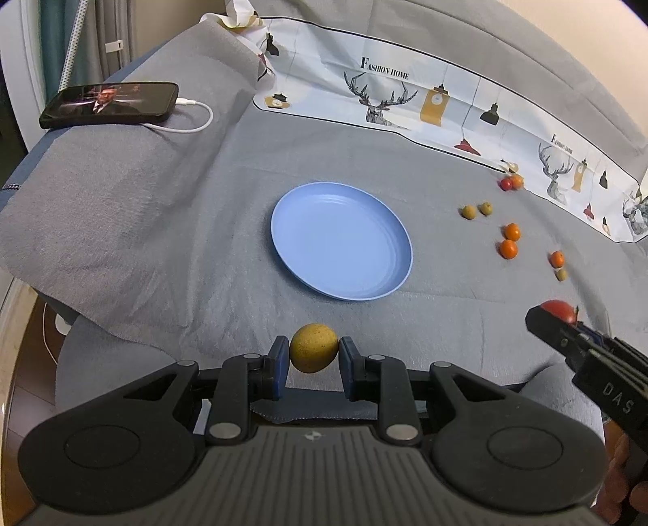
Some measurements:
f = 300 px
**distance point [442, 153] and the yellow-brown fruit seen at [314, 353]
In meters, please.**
Approximately 0.64 m.

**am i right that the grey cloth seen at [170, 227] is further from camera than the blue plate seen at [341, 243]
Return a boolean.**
False

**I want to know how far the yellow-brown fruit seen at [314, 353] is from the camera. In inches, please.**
Around 5 in.

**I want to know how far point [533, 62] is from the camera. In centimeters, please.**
Maybe 49 cm.

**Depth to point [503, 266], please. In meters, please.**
Looks like 0.47 m.

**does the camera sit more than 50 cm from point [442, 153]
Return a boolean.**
True

